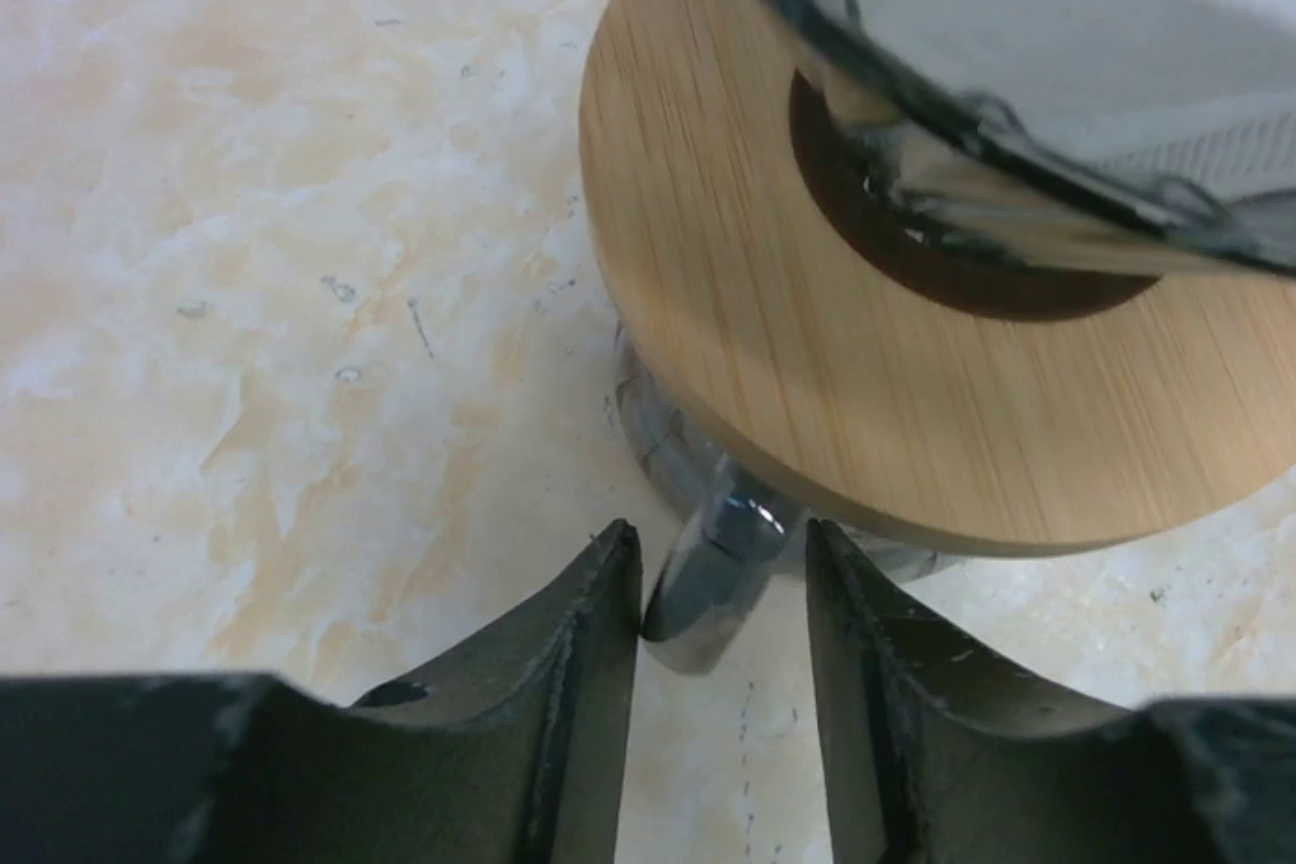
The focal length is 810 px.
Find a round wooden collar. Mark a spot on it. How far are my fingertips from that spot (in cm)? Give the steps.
Where the fingertips would meet: at (722, 542), depth ~ 14.9 cm
Round wooden collar: at (985, 436), depth ~ 10.2 cm
Ahead = object depth - fingertip depth = 10.2 - 14.9 = -4.7 cm
Right of the fingertips ~ 3.3 cm
Down from the fingertips ~ -1.9 cm
Straight-line distance = sqrt(ahead**2 + right**2 + down**2) = sqrt((-4.7)**2 + 3.3**2 + (-1.9)**2) = 6.0 cm
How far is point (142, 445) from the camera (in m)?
0.201
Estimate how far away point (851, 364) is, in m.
0.104
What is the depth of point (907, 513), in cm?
9.9
